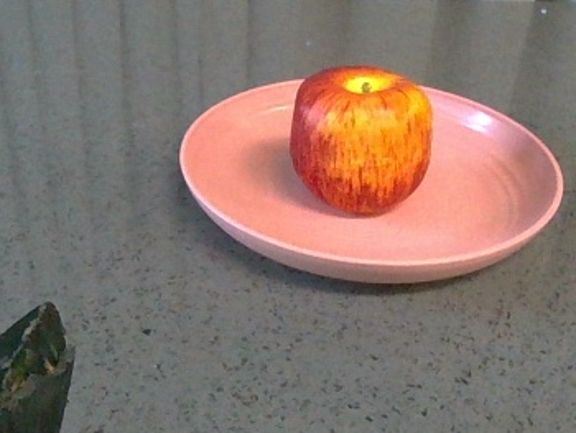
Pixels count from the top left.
The apple seen at (359, 140) lies to the gripper's right.
To be level with the apple seen at (359, 140), the gripper must still advance 18.8 centimetres.
The forward offset of the plate seen at (487, 196) from the gripper's fingertips along the tool axis is 21.7 centimetres.
